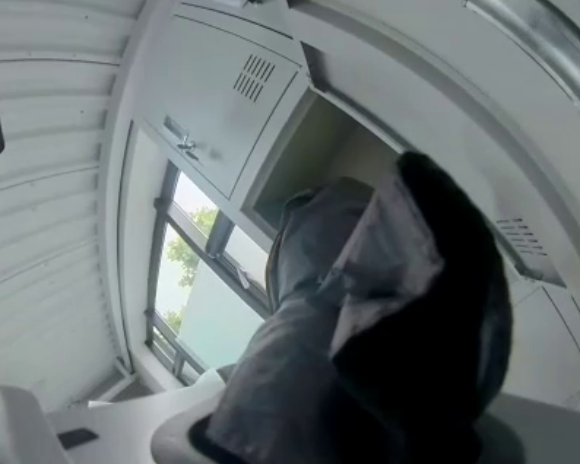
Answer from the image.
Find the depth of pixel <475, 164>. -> approx. 15.9 cm
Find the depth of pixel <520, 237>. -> approx. 17.3 cm
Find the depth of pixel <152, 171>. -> approx. 154.1 cm
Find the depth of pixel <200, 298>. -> approx. 190.4 cm
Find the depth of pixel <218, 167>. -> approx. 41.7 cm
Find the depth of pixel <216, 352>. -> approx. 208.2 cm
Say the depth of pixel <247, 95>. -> approx. 35.3 cm
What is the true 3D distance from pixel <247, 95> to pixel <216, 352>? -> approx. 237.3 cm
